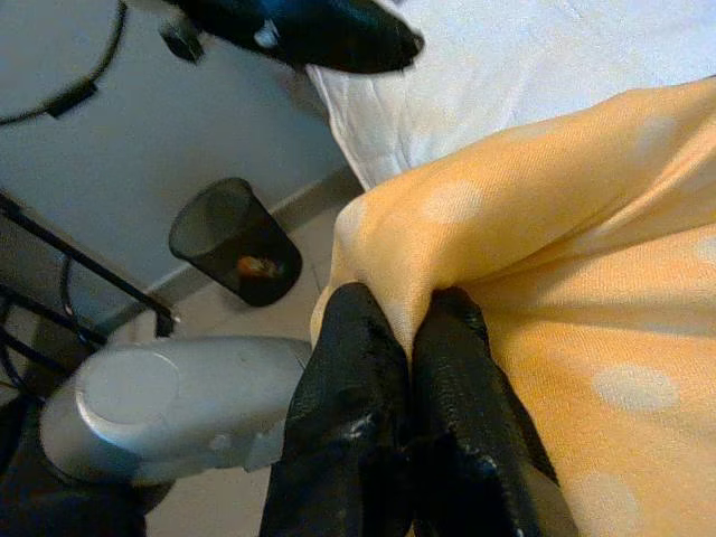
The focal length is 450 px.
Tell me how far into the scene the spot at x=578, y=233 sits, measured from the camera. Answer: 95 mm
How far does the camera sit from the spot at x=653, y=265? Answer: 91 mm
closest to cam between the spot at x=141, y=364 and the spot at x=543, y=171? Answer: The spot at x=543, y=171
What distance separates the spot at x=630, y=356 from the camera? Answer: 89 mm
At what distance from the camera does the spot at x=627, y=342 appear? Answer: 91 mm
